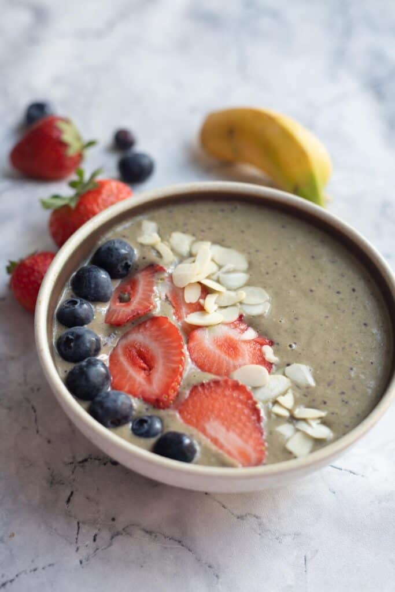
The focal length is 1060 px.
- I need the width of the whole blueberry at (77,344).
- Approximately 1.6 cm.
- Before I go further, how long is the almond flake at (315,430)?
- Best guess, 1.4 cm.
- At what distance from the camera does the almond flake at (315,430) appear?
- Estimated at 37.1 cm.
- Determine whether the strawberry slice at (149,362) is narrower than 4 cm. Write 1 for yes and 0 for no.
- 1
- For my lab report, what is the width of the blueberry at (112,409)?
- I'd put it at 1.5 cm.
